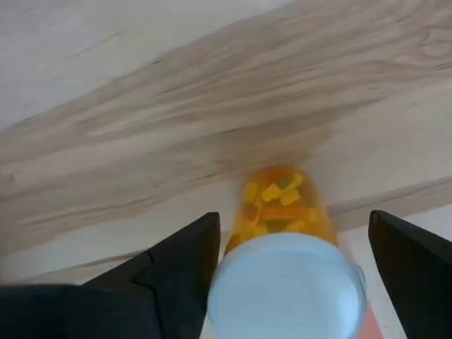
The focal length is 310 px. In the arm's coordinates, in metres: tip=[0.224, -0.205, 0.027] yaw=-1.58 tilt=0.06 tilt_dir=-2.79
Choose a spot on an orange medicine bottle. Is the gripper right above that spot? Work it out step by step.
Orange medicine bottle: pixel (282, 259)
Going straight down, the gripper lands at: (294, 225)
Gap right in the picture ≈ -0.007 m
Gap up in the picture ≈ 0.012 m (as if seen from straight overhead; perspective puts the point's pixel below the landing spot)
Picture right, in the arm's axes = (cos(yaw), sin(yaw)) = (cos(-1.58), sin(-1.58)) = (-0.009, -1.000)
Picture up, in the arm's axes = (-sin(yaw), cos(yaw)) = (1.000, -0.009)
Move = gap right · picture right + gap up · picture up = -0.007 · (-0.009, -1.000) + 0.012 · (1.000, -0.009) = (0.012, 0.007) m
Goal = tip + move = (0.224, -0.205) + (0.012, 0.007) = (0.236, -0.198) m
Length of the move = √(0.012² + 0.007²) = 0.014 m
Lined up (within 0.02 m)? 0.014 < 0.02, so yes
